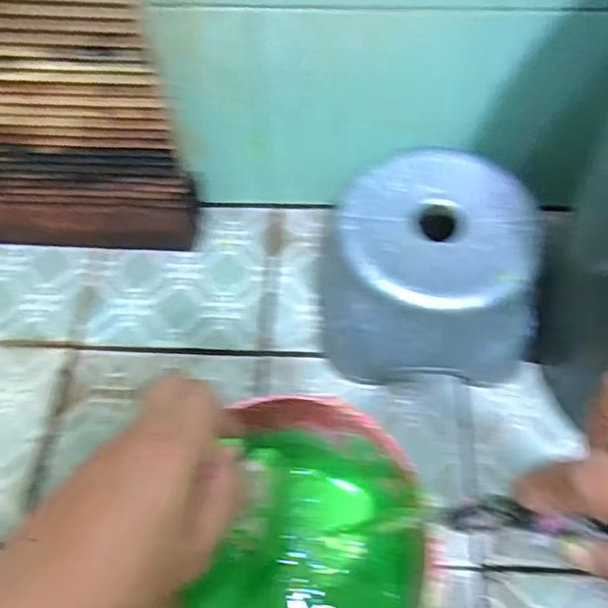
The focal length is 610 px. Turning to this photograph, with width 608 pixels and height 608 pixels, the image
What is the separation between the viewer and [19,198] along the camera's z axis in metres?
0.668

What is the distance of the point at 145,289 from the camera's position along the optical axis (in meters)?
0.692

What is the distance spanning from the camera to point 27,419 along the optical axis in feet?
2.006

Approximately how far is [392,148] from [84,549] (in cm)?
53.3

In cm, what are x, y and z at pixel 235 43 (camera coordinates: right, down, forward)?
(-6.3, -24.0, 56.2)

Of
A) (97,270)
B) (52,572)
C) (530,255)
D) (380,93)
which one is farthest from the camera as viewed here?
(97,270)

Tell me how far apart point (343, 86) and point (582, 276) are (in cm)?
29.3

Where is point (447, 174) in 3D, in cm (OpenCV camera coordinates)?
(14.2, -12.8, 60.2)

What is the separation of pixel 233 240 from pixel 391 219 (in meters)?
0.221

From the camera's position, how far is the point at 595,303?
0.546m

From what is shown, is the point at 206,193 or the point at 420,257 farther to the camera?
the point at 206,193

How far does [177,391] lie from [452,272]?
319mm

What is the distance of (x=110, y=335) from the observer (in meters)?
0.656

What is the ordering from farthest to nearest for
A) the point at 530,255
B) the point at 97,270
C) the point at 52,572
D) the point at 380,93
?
1. the point at 97,270
2. the point at 380,93
3. the point at 530,255
4. the point at 52,572

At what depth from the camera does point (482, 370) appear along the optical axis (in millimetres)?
597

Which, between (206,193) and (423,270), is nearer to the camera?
(423,270)

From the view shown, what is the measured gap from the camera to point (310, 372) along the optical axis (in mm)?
631

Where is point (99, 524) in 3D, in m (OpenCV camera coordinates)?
(-0.081, 0.087, 0.241)

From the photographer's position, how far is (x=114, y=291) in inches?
27.14

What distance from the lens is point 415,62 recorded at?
58.2 centimetres

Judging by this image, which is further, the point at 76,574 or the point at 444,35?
the point at 444,35

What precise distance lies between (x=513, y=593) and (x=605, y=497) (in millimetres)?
393
